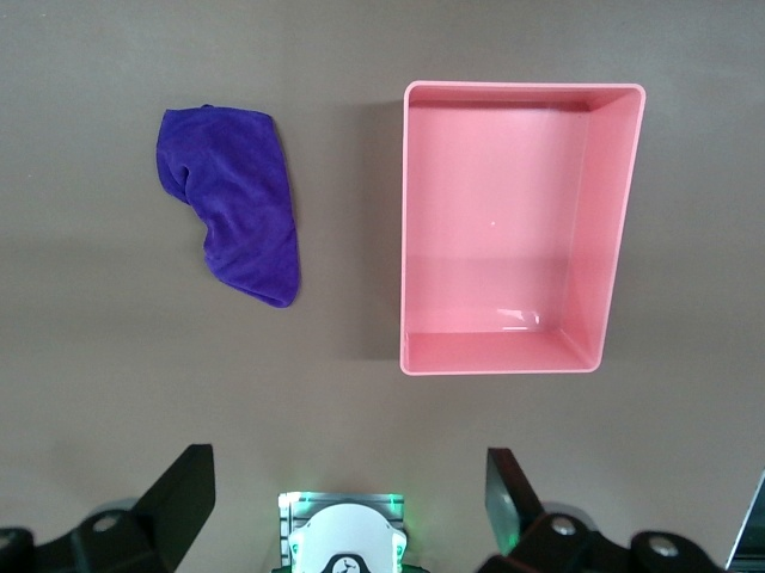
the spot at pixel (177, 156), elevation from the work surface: 2.5 centimeters
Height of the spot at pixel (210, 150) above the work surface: 2.5 centimeters
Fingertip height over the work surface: 44.7 centimeters
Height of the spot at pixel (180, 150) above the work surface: 2.4 centimeters
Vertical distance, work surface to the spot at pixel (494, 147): 0.0 centimeters
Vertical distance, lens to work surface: 58.2 centimeters
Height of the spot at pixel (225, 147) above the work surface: 1.9 centimeters
